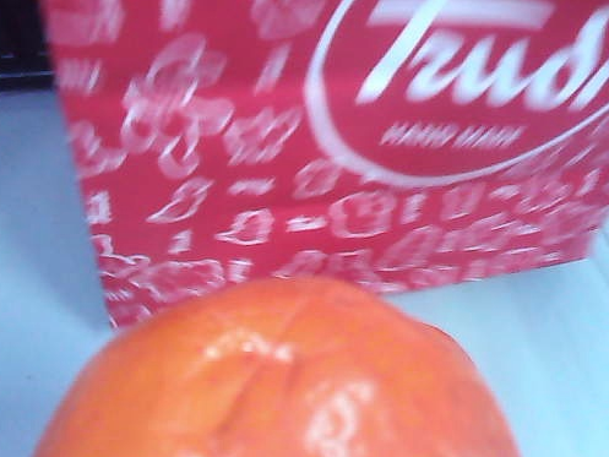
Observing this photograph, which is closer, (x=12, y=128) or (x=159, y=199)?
(x=159, y=199)

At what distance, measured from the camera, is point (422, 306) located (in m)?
0.292

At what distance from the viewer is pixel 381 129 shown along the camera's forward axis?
0.568ft

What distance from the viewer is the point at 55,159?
0.275 meters

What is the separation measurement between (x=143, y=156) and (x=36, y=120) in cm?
14.6

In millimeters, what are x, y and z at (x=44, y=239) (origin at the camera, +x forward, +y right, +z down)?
(258, -115, 5)

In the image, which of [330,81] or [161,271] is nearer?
[330,81]

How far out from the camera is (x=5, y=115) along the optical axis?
10.95 inches

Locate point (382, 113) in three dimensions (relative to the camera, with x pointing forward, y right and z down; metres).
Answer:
(0.168, 0.024, -0.035)

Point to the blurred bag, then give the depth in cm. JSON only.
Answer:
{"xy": [359, 131], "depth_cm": 17.2}

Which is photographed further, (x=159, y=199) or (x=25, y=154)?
(x=25, y=154)

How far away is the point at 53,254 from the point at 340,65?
169 mm

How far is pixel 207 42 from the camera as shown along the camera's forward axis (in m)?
0.139

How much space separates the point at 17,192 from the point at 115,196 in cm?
11.6

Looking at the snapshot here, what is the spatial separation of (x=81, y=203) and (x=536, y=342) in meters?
0.246

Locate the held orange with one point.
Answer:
[287,425]

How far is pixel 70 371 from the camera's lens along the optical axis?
0.238 m

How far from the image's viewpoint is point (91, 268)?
258 millimetres

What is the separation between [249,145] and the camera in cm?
16.8
